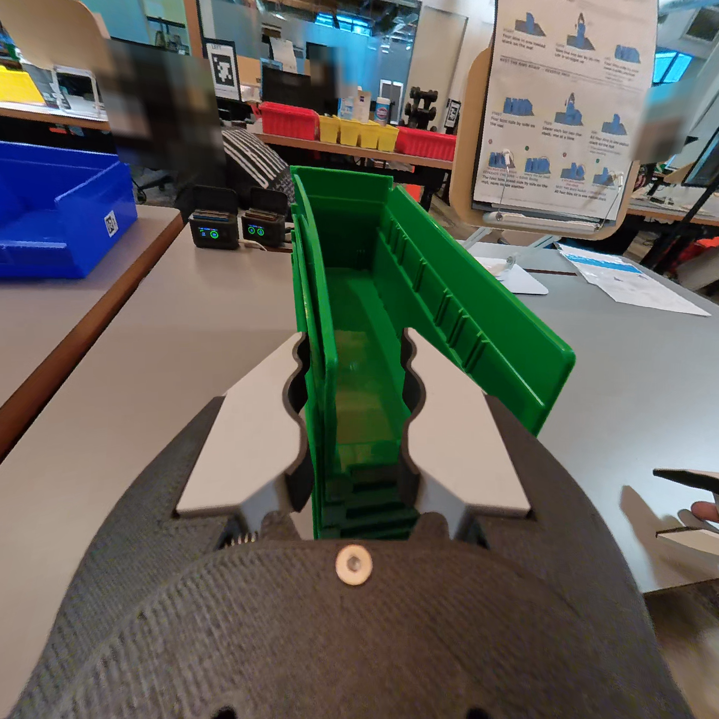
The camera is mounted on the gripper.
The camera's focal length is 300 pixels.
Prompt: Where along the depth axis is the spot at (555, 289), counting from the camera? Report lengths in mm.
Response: 656 mm

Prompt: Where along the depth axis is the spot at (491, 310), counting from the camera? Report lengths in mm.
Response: 167 mm

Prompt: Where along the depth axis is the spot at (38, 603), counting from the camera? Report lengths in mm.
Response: 177 mm

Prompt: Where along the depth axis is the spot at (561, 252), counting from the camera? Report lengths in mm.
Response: 851 mm

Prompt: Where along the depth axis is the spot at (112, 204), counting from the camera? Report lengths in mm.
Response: 489 mm

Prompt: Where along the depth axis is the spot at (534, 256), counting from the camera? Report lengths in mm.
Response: 808 mm

